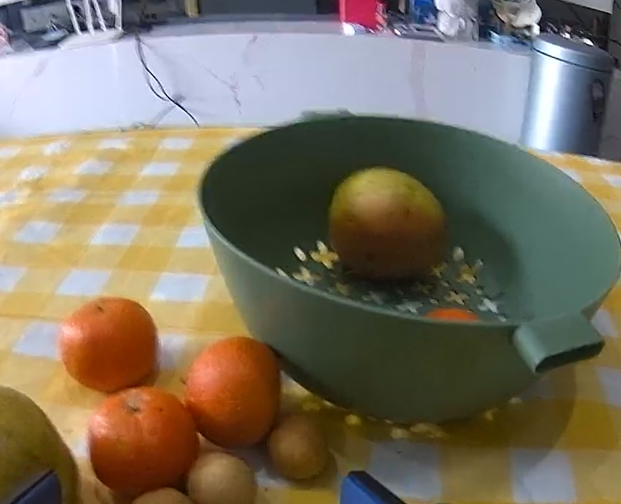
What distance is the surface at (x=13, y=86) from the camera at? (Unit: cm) I'd say 164.5 cm.
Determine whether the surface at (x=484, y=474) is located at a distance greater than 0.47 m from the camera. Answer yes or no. no
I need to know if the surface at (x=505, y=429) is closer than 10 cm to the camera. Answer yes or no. no
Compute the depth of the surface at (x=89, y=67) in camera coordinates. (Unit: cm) It's 162.5 cm away.
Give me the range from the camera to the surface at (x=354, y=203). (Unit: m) 0.297 m from the camera.
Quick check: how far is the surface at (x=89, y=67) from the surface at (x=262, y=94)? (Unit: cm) Close to 56.6 cm.
